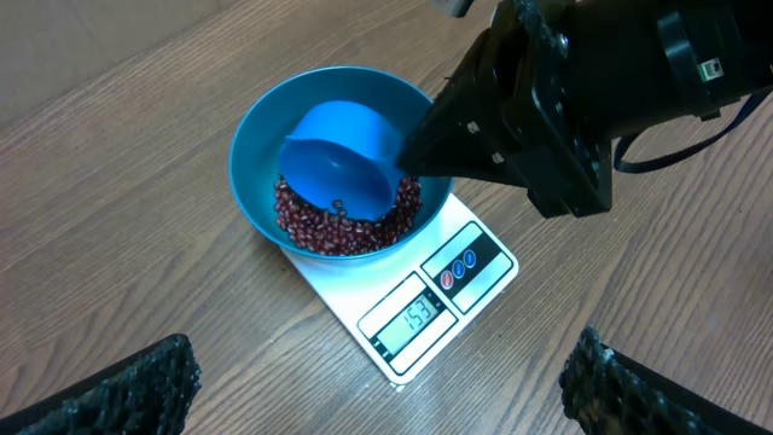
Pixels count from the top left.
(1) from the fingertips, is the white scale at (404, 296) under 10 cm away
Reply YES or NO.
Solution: NO.
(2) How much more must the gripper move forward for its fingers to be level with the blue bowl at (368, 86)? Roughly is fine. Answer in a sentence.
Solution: Along the tool axis, the blue bowl at (368, 86) sits beyond the tool tip by 28 cm.
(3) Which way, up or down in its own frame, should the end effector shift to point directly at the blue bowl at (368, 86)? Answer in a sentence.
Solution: To aim directly at the blue bowl at (368, 86), the end effector must shift, in its own frame, up.
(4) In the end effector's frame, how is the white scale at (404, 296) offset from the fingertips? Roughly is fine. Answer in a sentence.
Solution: The fingertips will meet the white scale at (404, 296) after a gripper-frame move of 1 cm to the right, 13 cm down and 20 cm forward.
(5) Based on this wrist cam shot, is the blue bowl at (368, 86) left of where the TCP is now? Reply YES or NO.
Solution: YES.
